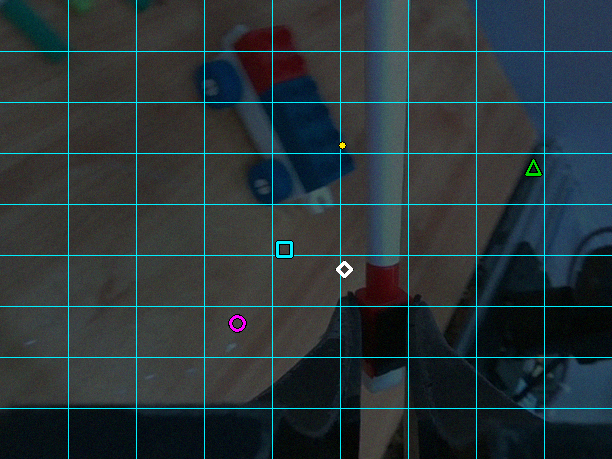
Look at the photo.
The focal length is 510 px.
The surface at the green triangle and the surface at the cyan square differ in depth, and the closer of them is the surface at the cyan square.
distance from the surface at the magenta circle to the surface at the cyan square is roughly 5.8 centimeters
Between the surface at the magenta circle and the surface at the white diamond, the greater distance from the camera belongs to the surface at the white diamond.
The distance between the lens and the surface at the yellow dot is 32.0 centimeters.
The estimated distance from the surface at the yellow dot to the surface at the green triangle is 39.5 centimeters.
